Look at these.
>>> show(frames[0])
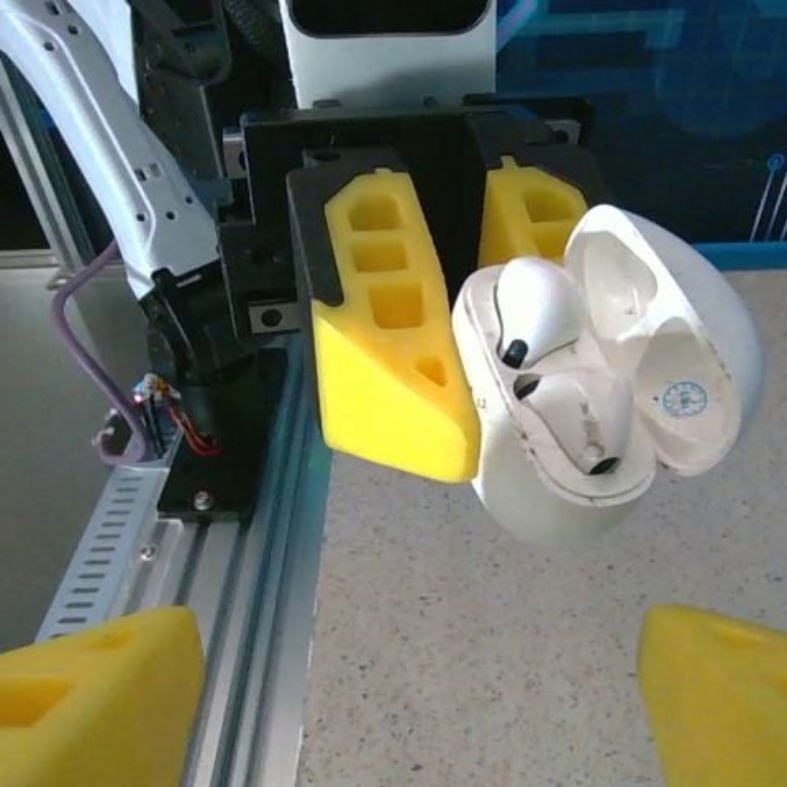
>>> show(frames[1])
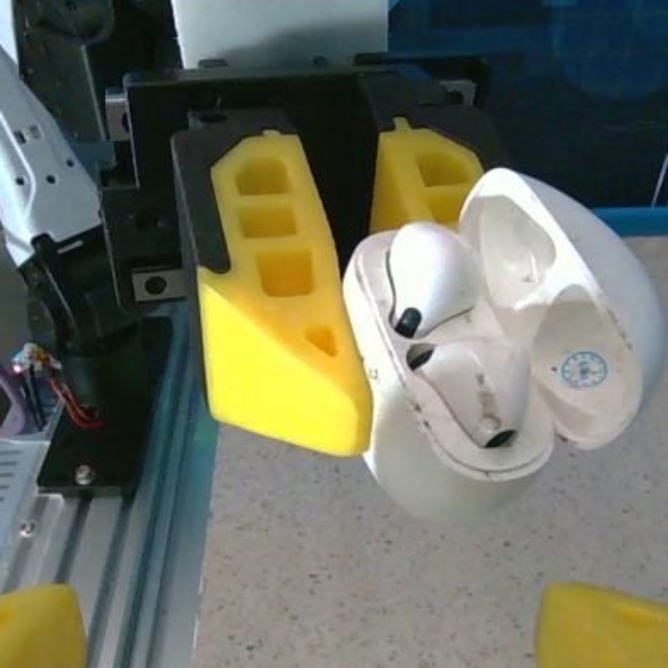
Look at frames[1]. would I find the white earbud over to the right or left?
right

